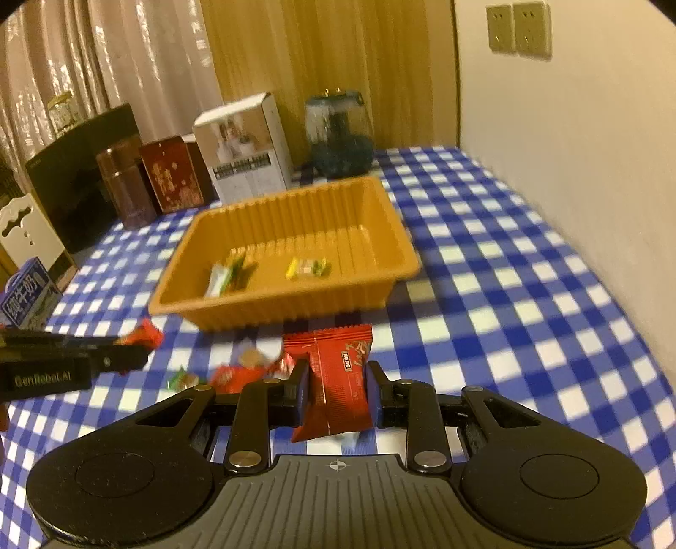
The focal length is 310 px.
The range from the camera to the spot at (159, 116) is 120.1 centimeters.
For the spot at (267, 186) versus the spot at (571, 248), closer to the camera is the spot at (571, 248).
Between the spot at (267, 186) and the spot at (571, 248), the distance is 51.0 centimeters.
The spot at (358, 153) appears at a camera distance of 53.8 centimeters.
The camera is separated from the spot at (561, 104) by 28.3 centimeters.
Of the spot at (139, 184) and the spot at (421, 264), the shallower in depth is the spot at (421, 264).
